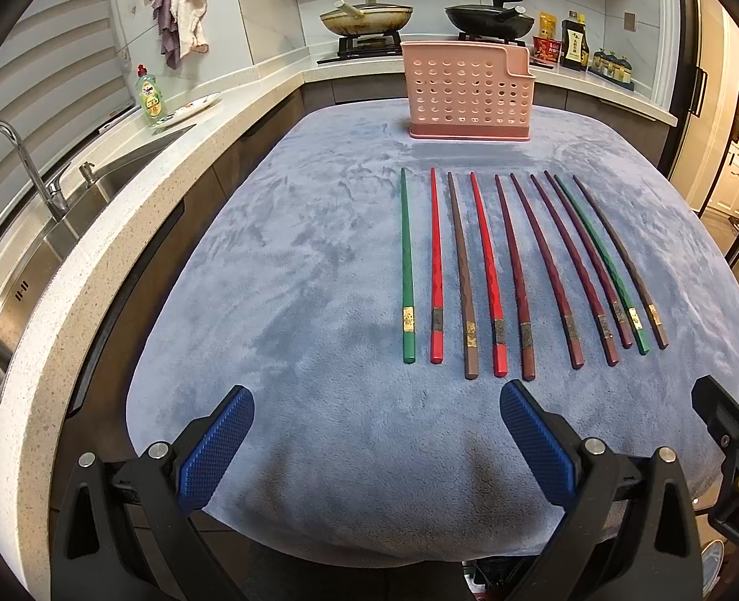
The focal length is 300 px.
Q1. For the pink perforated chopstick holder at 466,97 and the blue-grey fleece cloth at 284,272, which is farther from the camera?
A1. pink perforated chopstick holder

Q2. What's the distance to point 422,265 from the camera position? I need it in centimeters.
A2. 23.5

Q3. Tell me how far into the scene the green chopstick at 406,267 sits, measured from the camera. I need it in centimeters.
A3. 23.3

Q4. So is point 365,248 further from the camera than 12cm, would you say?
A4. Yes

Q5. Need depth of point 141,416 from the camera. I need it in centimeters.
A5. 18.0

